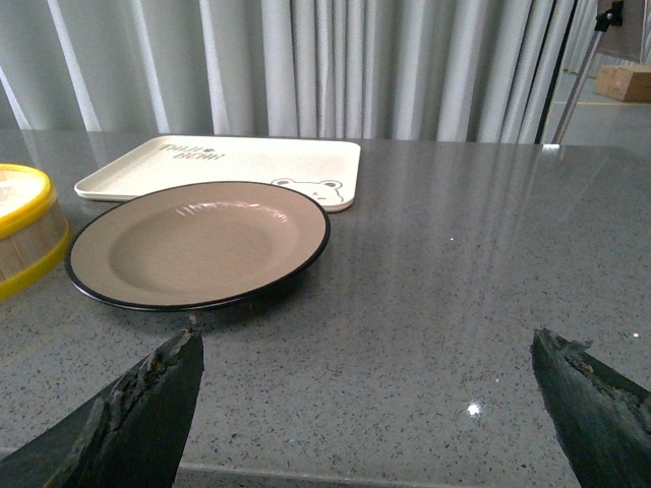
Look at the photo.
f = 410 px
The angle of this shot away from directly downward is 60 deg.
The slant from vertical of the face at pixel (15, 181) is 43 deg.
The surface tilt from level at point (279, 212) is 37 deg.
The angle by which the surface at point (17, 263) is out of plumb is 0 deg.
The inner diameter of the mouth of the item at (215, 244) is 20.4 cm.
